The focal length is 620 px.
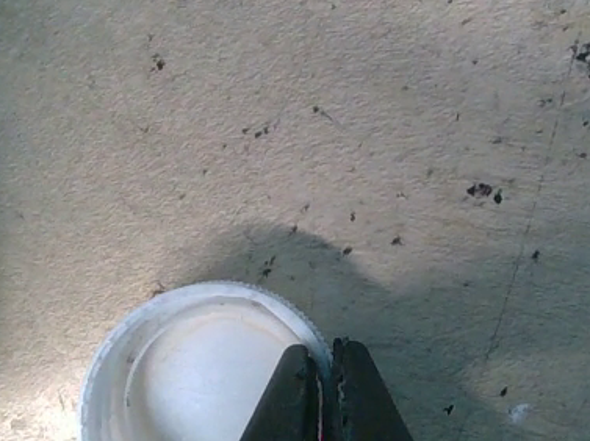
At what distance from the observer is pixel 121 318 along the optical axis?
0.11 m

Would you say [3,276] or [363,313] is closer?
[363,313]

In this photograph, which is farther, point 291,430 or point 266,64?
point 266,64

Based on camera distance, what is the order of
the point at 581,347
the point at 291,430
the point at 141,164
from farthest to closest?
the point at 141,164, the point at 581,347, the point at 291,430

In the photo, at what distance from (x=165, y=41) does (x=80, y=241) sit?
0.04 m

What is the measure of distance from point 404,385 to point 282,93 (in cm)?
5.2

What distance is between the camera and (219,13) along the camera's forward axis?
10.7cm

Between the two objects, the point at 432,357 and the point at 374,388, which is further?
the point at 432,357

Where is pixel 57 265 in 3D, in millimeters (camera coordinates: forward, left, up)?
(118, 45, -8)

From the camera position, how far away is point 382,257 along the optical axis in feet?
0.33

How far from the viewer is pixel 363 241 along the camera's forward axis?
3.96 inches

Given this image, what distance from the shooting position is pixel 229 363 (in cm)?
10.6

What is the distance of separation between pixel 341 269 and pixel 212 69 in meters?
0.04

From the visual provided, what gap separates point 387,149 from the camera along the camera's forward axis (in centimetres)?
9.9

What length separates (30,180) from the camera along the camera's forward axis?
0.391 feet

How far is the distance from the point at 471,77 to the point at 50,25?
3.16 inches

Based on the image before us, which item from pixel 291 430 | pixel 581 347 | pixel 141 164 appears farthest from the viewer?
pixel 141 164

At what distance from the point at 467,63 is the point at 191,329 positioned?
6.4 centimetres

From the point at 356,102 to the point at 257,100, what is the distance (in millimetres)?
17

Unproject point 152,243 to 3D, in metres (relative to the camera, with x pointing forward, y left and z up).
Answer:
(0.112, 0.025, -0.004)

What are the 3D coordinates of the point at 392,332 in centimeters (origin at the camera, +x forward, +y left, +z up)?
(10.0, -1.6, -1.8)

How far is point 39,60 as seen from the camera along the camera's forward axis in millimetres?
118

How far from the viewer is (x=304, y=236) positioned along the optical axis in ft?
0.34
